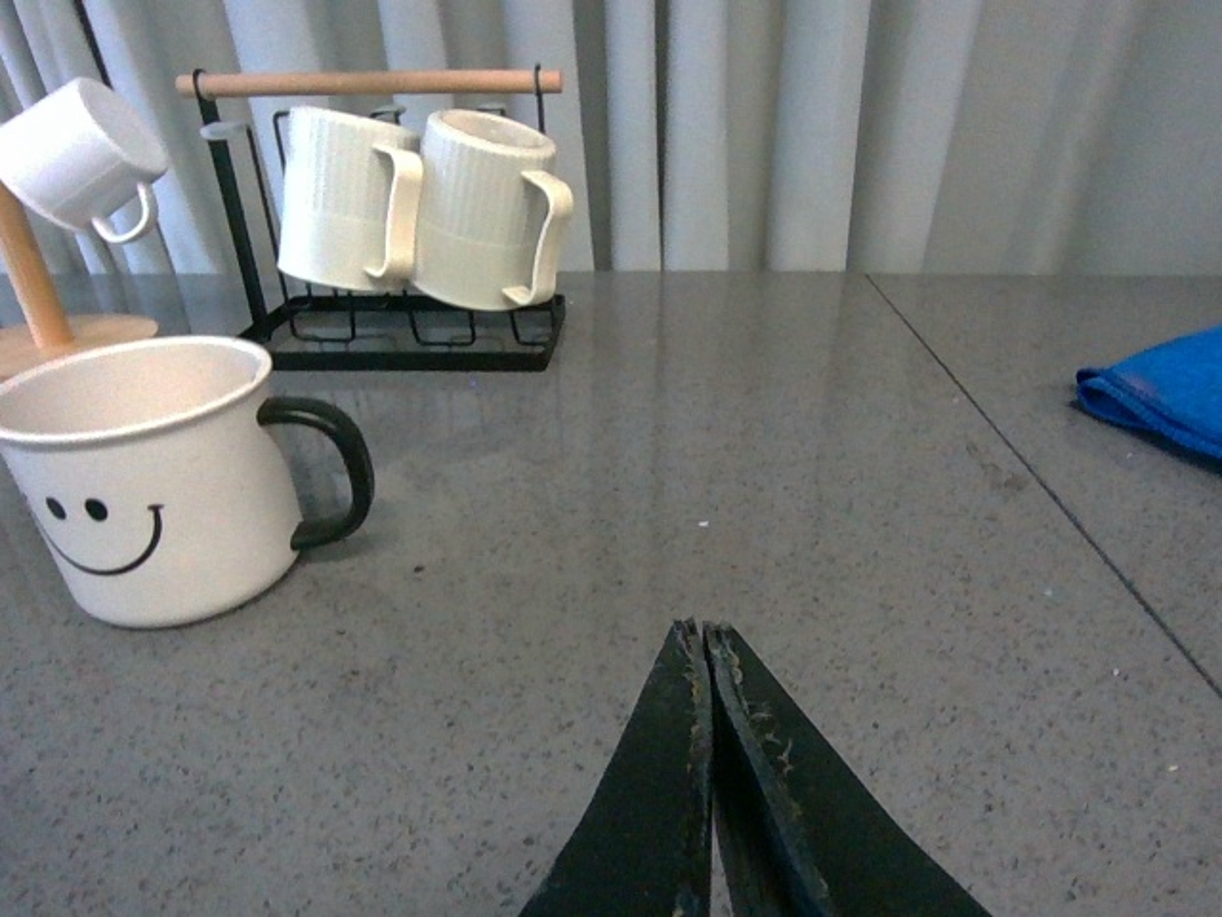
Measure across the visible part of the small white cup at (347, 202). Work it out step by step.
True size: about 9.7 cm
Opposite edges: (342, 287), (354, 116)
Size in pixels = sqrt((354 - 342)^2 + (287 - 116)^2) = 171 px
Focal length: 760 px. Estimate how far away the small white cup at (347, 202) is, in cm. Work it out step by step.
Depth = focal length * true size / size in pixels = 760 * 9.7 / 171 = 43.1 cm
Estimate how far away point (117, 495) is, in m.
0.252
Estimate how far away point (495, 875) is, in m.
0.203
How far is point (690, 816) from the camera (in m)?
0.064
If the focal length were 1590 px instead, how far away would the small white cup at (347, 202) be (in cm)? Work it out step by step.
Depth = focal length * true size / size in pixels = 1590 * 9.7 / 171 = 90.2 cm
